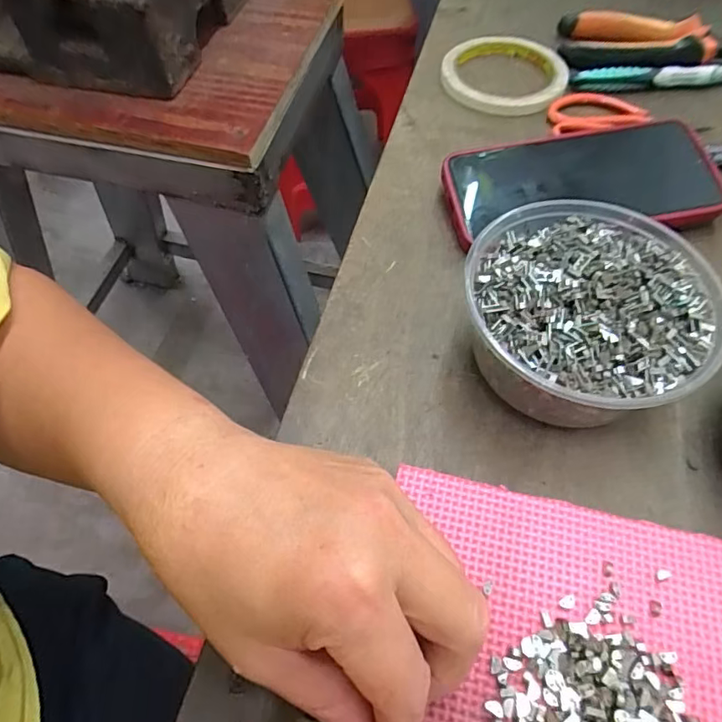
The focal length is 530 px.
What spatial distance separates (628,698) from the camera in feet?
0.613

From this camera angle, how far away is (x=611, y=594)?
213 millimetres

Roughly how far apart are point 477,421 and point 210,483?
15.2 cm

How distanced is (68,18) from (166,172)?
134mm

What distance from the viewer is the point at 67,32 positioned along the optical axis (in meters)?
0.453

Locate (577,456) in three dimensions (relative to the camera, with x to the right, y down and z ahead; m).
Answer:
(0.107, 0.047, 0.263)

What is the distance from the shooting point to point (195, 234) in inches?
21.23

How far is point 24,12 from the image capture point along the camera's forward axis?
1.475 feet

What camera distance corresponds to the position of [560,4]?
1.732ft

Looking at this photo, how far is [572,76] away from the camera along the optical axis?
42.2 centimetres

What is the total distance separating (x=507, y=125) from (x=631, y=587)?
1.082 feet

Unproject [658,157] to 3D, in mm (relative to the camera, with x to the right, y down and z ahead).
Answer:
(194, -133, 353)

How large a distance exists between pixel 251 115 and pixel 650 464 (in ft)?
1.375

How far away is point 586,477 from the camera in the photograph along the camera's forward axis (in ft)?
0.847

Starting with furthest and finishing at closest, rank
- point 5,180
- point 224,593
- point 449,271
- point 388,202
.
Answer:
point 5,180 → point 388,202 → point 449,271 → point 224,593

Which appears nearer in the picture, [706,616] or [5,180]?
[706,616]

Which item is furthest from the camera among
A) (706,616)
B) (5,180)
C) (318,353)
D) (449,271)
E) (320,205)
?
(320,205)

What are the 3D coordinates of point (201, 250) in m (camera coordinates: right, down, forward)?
(-0.165, -0.113, 0.552)

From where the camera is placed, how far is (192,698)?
20.7 cm

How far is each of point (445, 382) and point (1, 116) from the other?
0.481 m

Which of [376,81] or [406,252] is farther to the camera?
[376,81]

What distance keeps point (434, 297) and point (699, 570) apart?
7.28 inches

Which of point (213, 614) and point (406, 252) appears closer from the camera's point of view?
point (213, 614)
